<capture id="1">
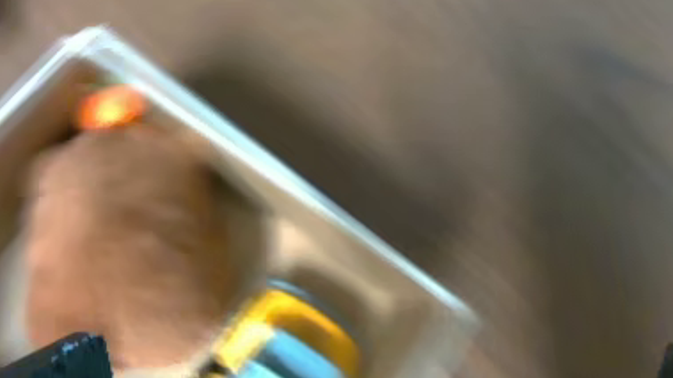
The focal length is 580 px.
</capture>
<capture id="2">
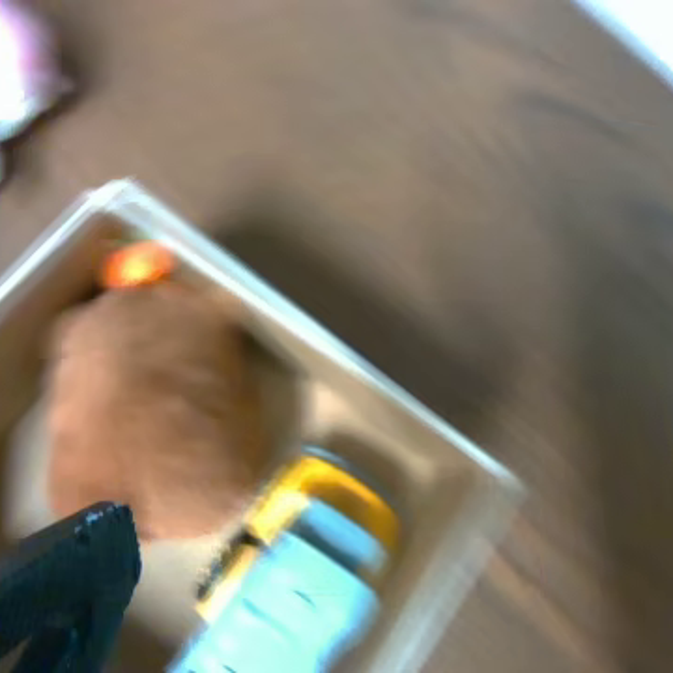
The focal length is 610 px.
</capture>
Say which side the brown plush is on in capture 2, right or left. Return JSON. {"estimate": "left"}
